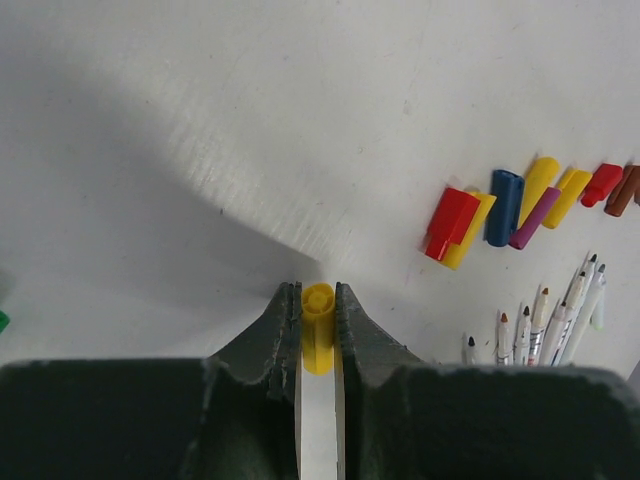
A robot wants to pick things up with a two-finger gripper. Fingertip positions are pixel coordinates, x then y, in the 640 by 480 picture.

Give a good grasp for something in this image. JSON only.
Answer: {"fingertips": [[415, 201], [479, 243]]}

